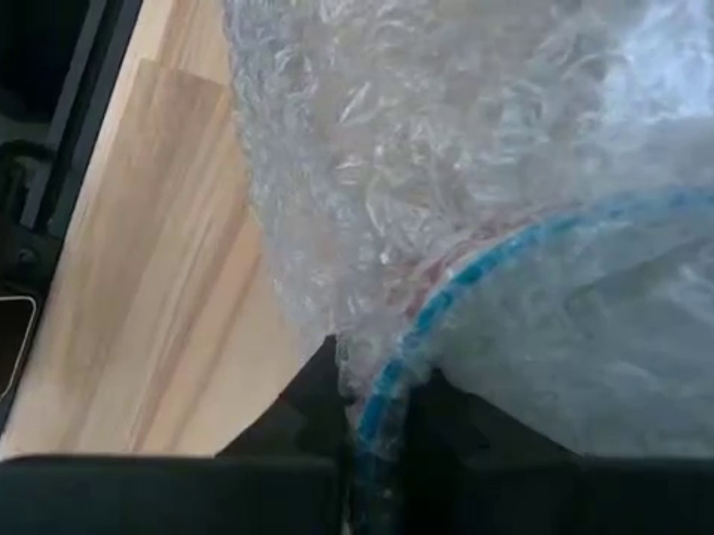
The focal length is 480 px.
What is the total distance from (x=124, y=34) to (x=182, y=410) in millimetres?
155

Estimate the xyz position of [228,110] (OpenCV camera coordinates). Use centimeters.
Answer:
(-5.2, -6.3, 19.1)

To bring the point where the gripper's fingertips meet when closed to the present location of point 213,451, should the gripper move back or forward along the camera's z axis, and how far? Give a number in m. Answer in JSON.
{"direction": "forward", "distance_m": 0.078}

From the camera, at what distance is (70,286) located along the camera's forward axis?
0.187 meters

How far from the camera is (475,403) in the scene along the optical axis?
73mm

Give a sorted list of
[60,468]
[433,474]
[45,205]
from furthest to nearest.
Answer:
[45,205] → [433,474] → [60,468]

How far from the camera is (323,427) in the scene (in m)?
0.063

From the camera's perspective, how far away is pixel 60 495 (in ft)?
0.106

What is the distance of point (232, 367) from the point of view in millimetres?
188

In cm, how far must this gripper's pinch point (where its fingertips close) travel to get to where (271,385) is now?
9.1

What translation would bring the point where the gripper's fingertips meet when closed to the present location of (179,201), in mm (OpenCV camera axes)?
(-72, -46, 79)

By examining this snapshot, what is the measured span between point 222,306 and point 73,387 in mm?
70

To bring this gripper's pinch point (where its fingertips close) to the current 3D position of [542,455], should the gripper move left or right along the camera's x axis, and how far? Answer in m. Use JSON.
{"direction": "right", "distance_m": 0.022}

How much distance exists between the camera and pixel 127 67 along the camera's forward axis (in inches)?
7.44

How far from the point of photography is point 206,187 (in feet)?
0.622

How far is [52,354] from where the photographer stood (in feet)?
0.610

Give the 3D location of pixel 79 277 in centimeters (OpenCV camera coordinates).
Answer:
(-11.4, 0.4, 18.7)

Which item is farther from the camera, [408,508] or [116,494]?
[408,508]

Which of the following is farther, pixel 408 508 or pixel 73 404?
pixel 73 404

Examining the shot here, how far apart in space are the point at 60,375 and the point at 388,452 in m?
0.164

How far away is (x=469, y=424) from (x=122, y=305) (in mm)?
164

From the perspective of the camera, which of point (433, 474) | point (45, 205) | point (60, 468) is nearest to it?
point (60, 468)

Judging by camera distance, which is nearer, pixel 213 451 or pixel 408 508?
pixel 408 508

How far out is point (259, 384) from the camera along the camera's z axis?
189 mm

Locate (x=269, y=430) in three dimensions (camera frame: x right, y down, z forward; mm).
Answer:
(-12, 21, 62)

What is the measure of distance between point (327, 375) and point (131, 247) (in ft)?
0.459
